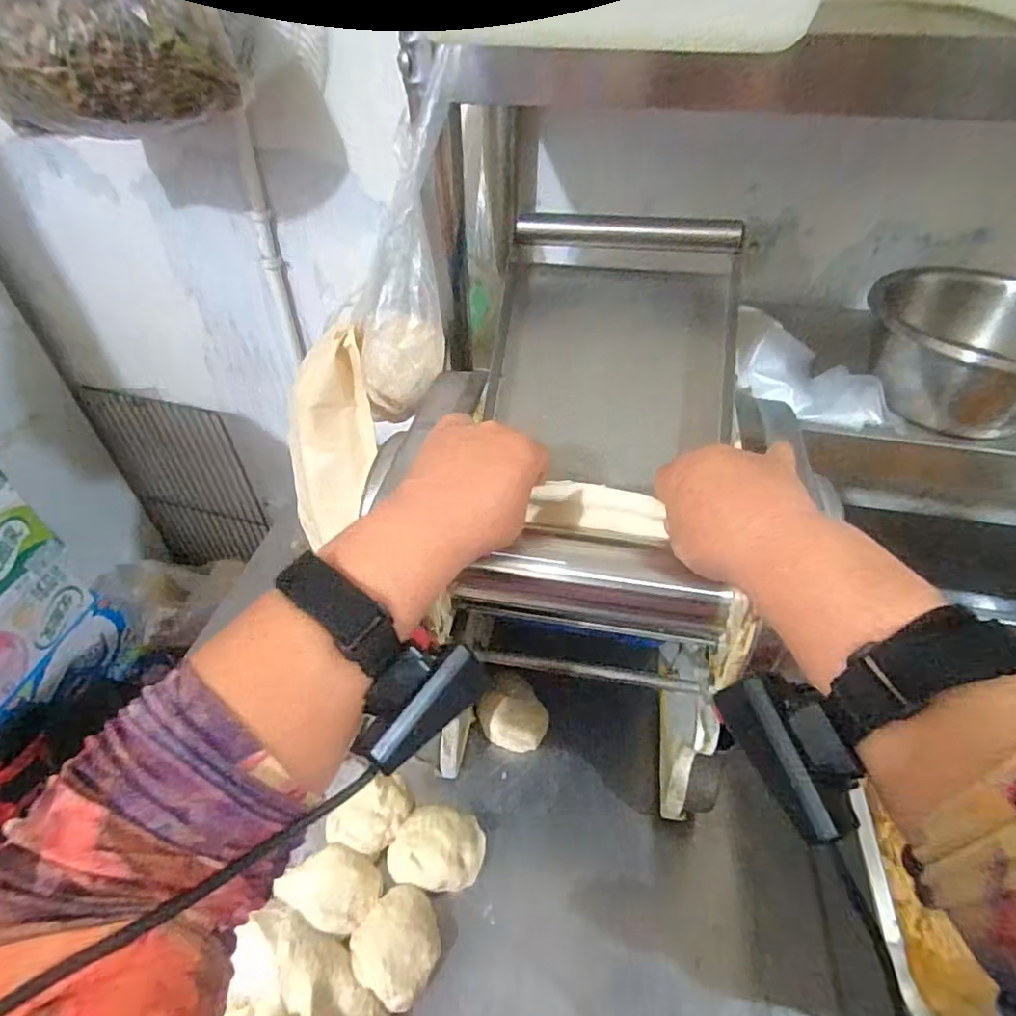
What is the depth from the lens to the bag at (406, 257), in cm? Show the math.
Edge pixels: (439, 48), (425, 394)
Actual size across the line of sight ≈ 26.4 cm
Apparent size = √((439 − 425)² + (394 − 48)²) = 346 px
Focal length ≈ 580 px
Distance = focal length × actual size / apparent size = 580 × 26.4 / 346 = 44.3 cm
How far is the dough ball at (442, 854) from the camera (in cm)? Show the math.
Edge pixels: (387, 850), (486, 850)
Actual size across the line of sight ≈ 9.1 cm
Apparent size = 486 − 387 = 99 px
Distance = focal length × actual size / apparent size = 580 × 9.1 / 99 = 53.3 cm
